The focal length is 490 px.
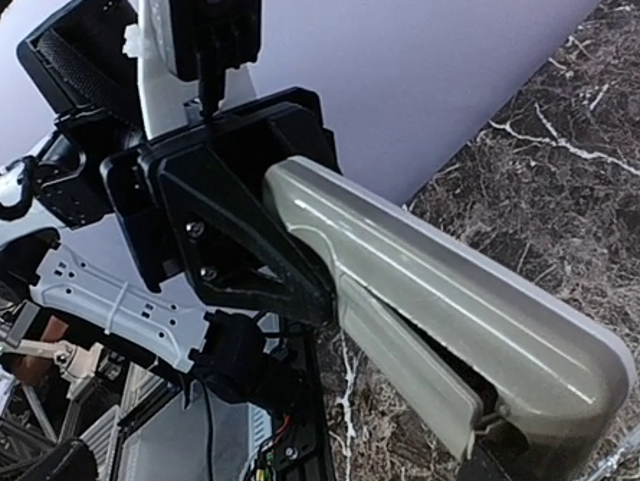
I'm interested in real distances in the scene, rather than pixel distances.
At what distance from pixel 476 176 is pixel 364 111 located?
0.166 meters

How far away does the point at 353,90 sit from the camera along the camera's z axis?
1.982ft

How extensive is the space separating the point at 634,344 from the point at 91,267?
0.507 meters

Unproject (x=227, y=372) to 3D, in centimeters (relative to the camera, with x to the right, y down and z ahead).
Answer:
(-9.4, 13.8, 49.5)

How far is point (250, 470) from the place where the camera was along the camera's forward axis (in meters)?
0.560

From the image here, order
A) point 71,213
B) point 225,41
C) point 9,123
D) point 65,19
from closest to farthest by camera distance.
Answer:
point 225,41 → point 65,19 → point 71,213 → point 9,123

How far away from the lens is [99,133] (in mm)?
267

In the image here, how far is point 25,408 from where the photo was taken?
10.374 feet

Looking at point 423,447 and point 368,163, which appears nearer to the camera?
point 423,447

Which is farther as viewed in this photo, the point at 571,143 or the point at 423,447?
the point at 571,143

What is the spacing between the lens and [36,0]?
0.485 meters

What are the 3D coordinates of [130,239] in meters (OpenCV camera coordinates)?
(-0.078, 0.000, 0.193)

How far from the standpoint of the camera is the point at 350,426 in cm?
49.1

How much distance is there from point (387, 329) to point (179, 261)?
0.373 ft

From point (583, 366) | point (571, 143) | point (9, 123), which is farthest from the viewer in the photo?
point (9, 123)

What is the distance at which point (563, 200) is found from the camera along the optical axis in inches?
17.40

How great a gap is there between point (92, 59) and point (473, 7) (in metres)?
0.518

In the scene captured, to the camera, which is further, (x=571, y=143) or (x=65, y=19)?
(x=571, y=143)

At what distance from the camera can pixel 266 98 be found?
0.673 feet

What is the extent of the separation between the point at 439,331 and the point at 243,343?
1.404 feet

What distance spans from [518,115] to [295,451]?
47.1cm

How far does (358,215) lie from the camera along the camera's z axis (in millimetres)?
132

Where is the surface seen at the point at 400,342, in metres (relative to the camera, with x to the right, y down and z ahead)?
(0.020, 0.025, 0.120)
